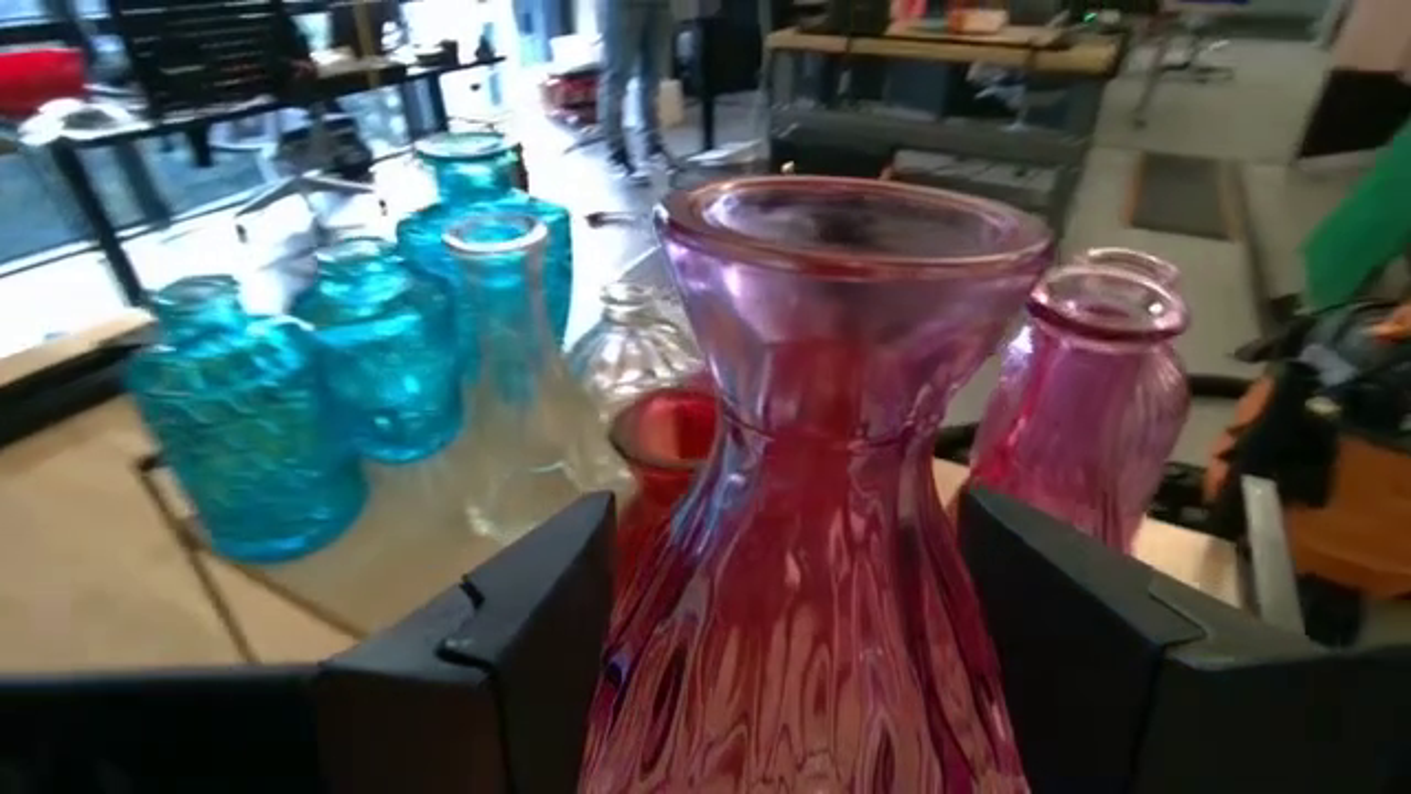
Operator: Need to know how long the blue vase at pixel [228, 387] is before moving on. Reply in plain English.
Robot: End to end, the blue vase at pixel [228, 387] spans about 4.5 inches.
